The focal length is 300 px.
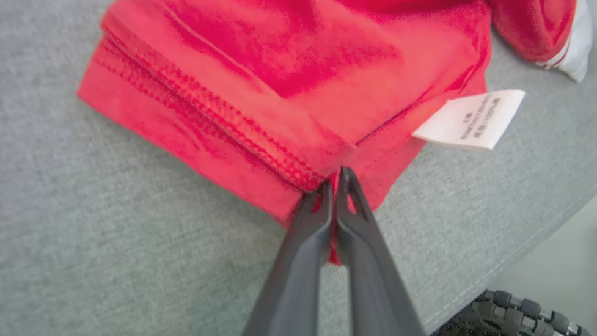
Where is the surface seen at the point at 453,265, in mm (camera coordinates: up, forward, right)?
(-48, 140, 76)

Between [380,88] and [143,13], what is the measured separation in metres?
0.084

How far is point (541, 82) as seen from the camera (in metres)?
0.188

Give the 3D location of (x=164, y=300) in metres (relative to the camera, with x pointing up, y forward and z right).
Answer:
(-0.042, 0.098, -0.042)

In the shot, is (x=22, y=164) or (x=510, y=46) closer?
(x=22, y=164)

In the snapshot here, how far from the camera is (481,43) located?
15.5 centimetres

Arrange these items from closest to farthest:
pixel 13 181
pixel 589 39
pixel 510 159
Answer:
pixel 13 181
pixel 510 159
pixel 589 39

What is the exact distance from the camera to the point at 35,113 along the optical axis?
9.6 cm

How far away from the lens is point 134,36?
0.299 feet

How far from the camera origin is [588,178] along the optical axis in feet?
0.658

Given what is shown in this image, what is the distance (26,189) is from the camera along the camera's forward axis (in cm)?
9.2

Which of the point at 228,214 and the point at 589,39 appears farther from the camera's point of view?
the point at 589,39

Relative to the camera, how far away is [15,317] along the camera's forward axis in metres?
0.086

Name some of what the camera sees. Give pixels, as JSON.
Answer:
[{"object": "small white tag", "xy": [472, 120]}]

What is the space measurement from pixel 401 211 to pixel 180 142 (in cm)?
9.5

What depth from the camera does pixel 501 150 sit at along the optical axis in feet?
0.532

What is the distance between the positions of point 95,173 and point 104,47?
0.039 metres

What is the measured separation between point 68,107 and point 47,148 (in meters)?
0.014
